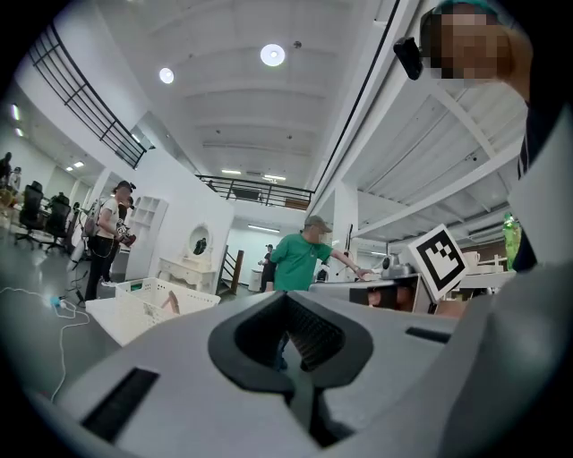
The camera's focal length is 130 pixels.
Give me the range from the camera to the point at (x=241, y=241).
Around 4683 mm.
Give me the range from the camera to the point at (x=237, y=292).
Around 3717 mm.
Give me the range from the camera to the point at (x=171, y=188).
Around 2550 mm.
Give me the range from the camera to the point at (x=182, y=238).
Around 2366 mm.
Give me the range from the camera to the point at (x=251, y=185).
Around 4553 mm.
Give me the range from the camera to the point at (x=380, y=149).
Around 1122 mm.
